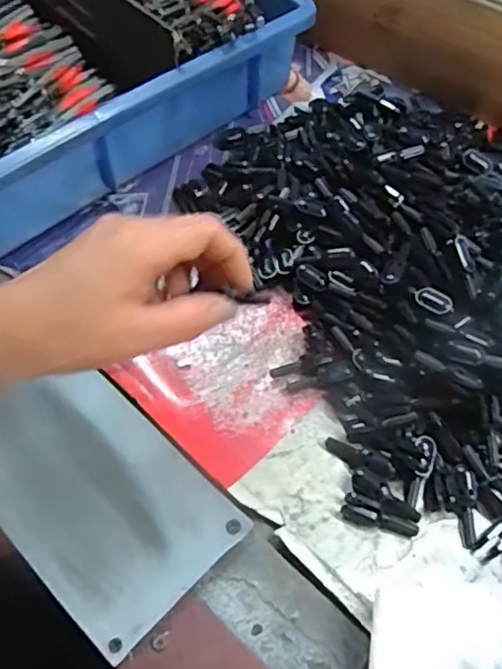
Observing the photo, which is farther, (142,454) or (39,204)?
(39,204)

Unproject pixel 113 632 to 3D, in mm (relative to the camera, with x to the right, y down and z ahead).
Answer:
(-66, 144, 315)

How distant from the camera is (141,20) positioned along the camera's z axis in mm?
473

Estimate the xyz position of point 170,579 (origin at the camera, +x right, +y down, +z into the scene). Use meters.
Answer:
(-0.040, 0.125, 0.330)

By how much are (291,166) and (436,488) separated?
0.810ft

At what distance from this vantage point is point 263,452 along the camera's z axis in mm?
373

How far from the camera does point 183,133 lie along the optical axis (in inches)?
19.37

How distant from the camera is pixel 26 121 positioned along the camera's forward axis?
455 millimetres

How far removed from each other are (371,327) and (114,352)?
16.9 centimetres

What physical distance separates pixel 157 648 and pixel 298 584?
0.076m

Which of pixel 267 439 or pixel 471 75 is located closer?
pixel 267 439

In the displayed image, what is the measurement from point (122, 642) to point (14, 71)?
394 mm

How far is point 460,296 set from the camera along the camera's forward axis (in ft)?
1.255

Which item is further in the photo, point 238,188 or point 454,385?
point 238,188

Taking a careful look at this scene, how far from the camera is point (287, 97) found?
1.824 feet

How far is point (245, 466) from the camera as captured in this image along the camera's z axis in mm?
367

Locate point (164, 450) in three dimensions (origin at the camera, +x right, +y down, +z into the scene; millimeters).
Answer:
(-49, 66, 369)

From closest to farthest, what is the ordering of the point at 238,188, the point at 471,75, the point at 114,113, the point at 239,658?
the point at 239,658
the point at 114,113
the point at 238,188
the point at 471,75

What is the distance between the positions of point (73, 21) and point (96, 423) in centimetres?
34.0

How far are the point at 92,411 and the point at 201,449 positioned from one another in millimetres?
68

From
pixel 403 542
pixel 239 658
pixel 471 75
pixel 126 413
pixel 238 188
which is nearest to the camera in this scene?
pixel 239 658

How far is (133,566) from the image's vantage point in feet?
1.094

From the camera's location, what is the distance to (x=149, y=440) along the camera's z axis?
1.221 feet
